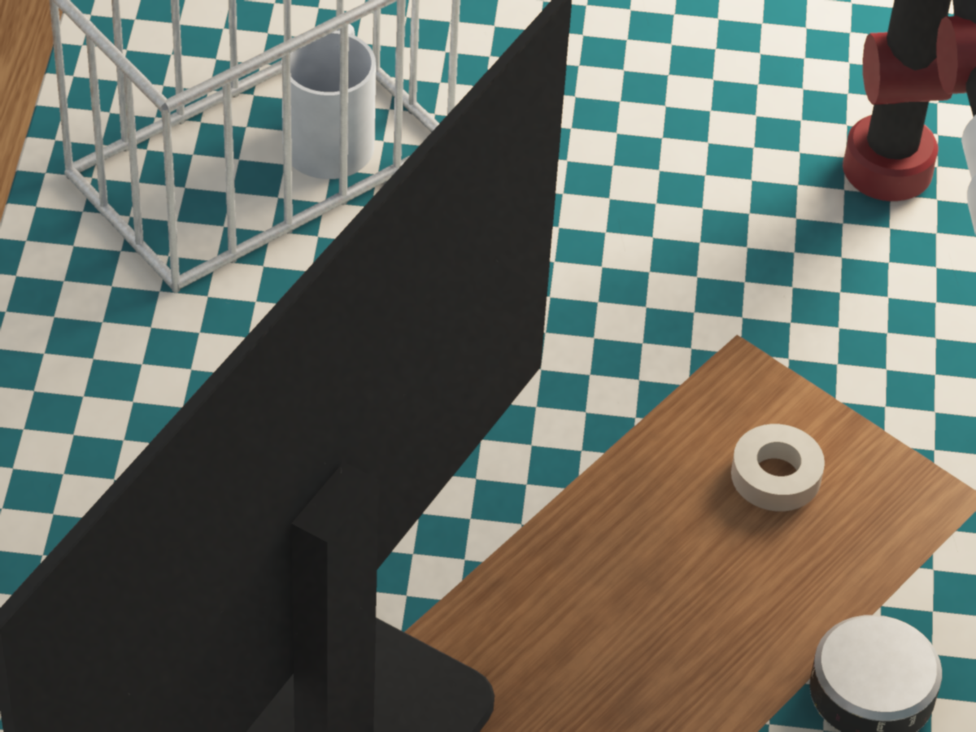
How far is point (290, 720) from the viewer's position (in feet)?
6.400

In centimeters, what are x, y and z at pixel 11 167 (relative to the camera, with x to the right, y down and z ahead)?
(-55.5, -23.2, 344.8)

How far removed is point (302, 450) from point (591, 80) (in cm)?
76.4

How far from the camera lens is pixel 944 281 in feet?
7.368

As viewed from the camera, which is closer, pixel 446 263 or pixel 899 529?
pixel 446 263

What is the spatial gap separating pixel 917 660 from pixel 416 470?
1.210ft

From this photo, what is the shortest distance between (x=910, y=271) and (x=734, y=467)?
0.255 m

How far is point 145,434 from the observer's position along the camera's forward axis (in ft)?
6.943

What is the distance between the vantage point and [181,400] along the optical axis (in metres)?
2.138

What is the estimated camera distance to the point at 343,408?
1715 millimetres

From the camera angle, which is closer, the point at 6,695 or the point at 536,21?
the point at 6,695

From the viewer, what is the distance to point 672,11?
2.430m

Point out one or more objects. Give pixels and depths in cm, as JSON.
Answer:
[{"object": "mug", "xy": [324, 106], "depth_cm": 223.0}]

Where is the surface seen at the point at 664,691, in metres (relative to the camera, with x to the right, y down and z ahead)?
(0.119, 0.219, 1.990)

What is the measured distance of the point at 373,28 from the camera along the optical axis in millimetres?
2323

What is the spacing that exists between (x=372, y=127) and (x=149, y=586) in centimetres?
77.2

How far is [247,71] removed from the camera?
6.857ft

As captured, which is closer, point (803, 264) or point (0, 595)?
point (0, 595)
